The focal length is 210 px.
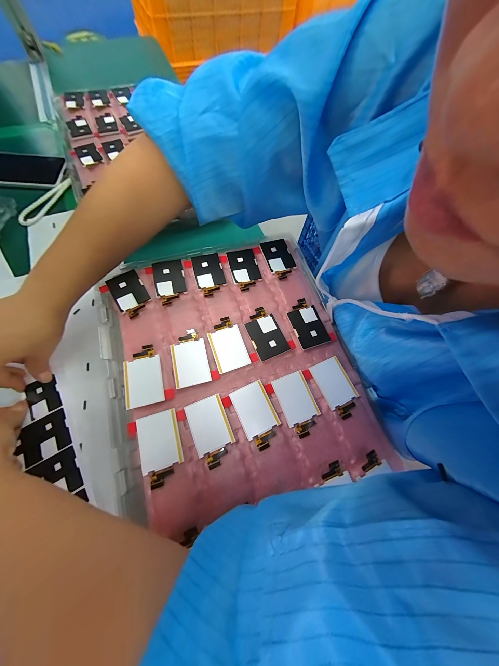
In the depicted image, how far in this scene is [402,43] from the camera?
125 millimetres

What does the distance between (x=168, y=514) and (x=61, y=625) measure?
7.9cm

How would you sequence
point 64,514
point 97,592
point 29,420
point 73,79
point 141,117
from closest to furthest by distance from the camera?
1. point 97,592
2. point 64,514
3. point 141,117
4. point 29,420
5. point 73,79

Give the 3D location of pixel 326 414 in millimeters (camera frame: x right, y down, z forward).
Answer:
(78, 82, 214)

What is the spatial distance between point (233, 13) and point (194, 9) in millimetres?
167

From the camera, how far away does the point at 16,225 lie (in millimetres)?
339

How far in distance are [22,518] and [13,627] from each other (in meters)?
0.065

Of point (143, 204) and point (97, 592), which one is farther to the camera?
point (143, 204)

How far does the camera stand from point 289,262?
0.888 feet

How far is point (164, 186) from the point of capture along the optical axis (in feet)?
0.702

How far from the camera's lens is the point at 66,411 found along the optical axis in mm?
260

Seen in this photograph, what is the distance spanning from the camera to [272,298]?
0.254 meters

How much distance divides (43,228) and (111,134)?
203mm

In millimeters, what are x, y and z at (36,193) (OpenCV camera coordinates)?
(-377, -247, 376)

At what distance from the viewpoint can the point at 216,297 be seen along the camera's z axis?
0.823ft

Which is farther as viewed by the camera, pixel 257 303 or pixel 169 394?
pixel 257 303

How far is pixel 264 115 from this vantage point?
167mm

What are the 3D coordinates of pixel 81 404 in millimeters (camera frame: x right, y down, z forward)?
(-209, 88, 263)

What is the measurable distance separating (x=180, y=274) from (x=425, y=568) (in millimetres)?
273

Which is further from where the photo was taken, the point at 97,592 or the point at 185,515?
the point at 185,515

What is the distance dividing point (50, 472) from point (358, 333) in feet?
1.180

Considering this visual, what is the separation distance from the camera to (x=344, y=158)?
159mm

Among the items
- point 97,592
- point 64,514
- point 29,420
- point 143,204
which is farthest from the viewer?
point 29,420
